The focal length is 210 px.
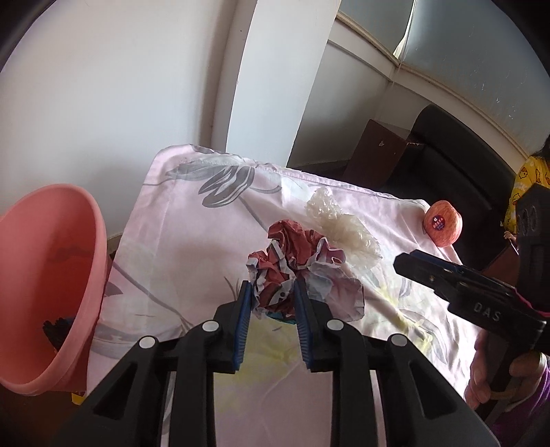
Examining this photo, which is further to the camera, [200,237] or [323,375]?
[200,237]

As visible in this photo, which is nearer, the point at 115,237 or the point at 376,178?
the point at 115,237

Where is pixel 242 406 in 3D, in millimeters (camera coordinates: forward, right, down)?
(108, -21, 117)

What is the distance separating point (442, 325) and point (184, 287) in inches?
11.83

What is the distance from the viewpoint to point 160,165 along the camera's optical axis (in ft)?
0.79

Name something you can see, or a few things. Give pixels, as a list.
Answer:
- pink basin (45,285)
- crumpled clear plastic wrap (344,227)

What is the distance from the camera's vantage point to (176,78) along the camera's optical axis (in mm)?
399

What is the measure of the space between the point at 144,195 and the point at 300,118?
59.7cm

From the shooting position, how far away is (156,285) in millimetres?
147

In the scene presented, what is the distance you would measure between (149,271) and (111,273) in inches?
1.38

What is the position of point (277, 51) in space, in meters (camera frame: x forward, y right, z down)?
(0.396, 0.009, -0.470)

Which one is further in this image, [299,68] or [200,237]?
[299,68]

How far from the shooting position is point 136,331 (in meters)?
0.12

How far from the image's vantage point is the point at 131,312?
0.405 feet

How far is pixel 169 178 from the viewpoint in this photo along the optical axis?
0.764 ft

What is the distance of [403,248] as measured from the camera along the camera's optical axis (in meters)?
0.26

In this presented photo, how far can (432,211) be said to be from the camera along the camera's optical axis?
0.947 feet

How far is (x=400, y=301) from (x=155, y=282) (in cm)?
25.0
